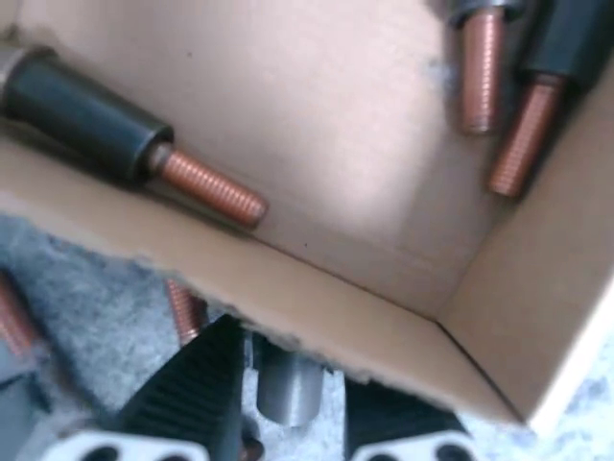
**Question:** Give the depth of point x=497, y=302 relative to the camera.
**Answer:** 10.8 cm

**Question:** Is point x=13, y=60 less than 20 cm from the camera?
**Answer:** Yes

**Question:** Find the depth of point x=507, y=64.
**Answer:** 12.3 cm

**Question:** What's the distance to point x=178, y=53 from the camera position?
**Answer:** 13.0 cm

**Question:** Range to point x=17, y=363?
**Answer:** 14.0 cm

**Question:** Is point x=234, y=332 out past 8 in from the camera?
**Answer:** No

